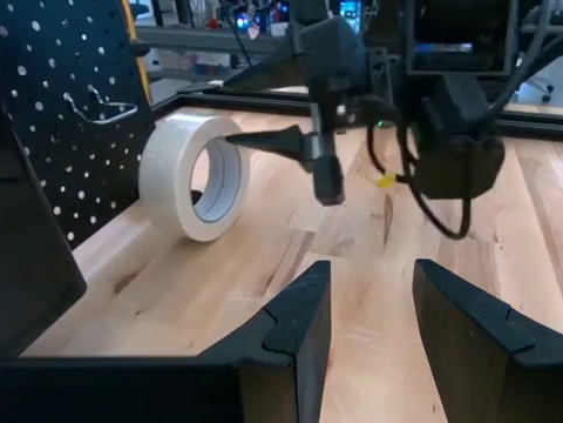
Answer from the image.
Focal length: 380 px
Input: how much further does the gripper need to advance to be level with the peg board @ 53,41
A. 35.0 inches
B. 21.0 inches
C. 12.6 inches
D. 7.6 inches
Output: D
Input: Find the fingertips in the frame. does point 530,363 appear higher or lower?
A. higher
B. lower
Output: B
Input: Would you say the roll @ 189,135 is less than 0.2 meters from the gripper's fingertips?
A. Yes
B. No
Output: B
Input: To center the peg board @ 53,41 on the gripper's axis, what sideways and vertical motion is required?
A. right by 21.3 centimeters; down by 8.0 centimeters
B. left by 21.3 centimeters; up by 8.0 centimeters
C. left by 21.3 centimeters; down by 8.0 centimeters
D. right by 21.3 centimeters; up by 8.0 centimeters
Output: B
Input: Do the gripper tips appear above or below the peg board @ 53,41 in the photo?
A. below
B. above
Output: A
